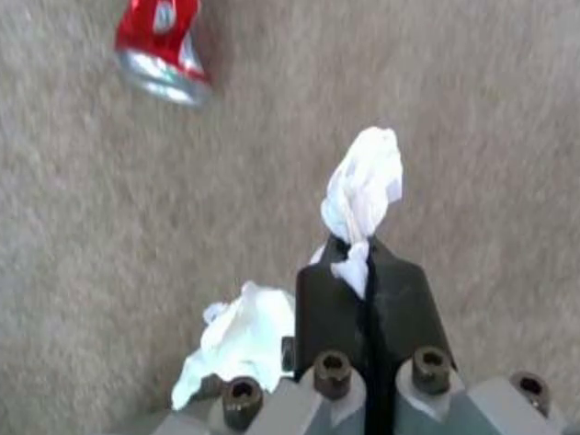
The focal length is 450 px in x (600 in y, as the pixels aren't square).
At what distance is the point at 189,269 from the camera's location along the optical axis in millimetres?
326

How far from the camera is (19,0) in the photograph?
0.312m

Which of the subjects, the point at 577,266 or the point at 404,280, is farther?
the point at 577,266

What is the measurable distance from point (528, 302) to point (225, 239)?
195mm

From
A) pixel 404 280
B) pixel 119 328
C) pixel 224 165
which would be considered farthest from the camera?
pixel 119 328

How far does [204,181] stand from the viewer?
305 millimetres

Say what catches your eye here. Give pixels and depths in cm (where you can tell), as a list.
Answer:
- crushed red can [162,27]: 24.1 cm
- white crumpled tissue [366,177]

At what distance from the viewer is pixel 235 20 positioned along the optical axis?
0.273 m

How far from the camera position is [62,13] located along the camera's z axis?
305 mm

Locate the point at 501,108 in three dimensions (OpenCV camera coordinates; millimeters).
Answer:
(115, -44, 243)

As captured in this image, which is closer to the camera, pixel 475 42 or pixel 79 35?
pixel 475 42

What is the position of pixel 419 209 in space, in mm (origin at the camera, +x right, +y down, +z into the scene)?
(78, -3, 268)

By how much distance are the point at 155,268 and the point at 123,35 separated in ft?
0.441

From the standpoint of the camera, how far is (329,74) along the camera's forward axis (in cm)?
26.5

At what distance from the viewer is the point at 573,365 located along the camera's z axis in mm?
262

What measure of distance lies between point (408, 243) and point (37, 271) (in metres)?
0.293

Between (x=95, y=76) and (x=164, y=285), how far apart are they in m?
0.117

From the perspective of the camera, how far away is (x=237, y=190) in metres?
0.299
